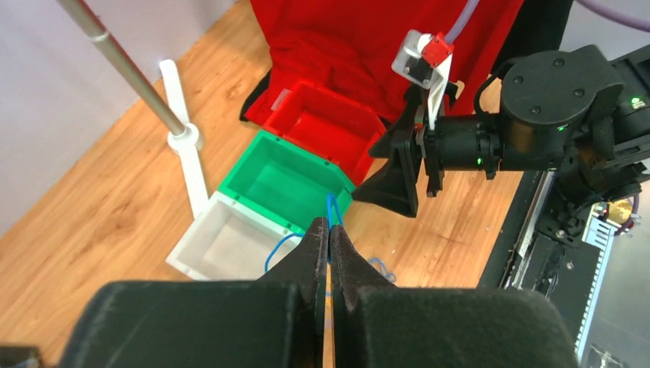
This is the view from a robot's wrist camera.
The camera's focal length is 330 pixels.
In terms of distance from the camera, does pixel [626, 257] exceed pixel [120, 110]? (yes/no) Answer: No
Please tell me the depth of pixel [234, 148] as seen from the camera. Answer in a sentence. Answer: That's 23.9 inches.
Between pixel [234, 148] and pixel [290, 266], how far is it? Tell me briefly. Answer: ~21.7 inches
Say the depth of pixel [122, 157]. Tell me briefly. Answer: Somewhere near 23.5 inches.
How far is pixel [122, 157] away from pixel [390, 31]? Tell me briefly. Answer: Close to 20.3 inches.
Between pixel [120, 110] and pixel [349, 159], what's the distance? Answer in a sentence. Answer: It's about 17.5 inches.
what is distance of pixel [349, 159] to the camera
Answer in a sentence. Answer: I'd estimate 23.5 inches.
Of the two, pixel [290, 266] and pixel [390, 31], which is closest to the camera? Answer in a sentence. Answer: That would be pixel [290, 266].
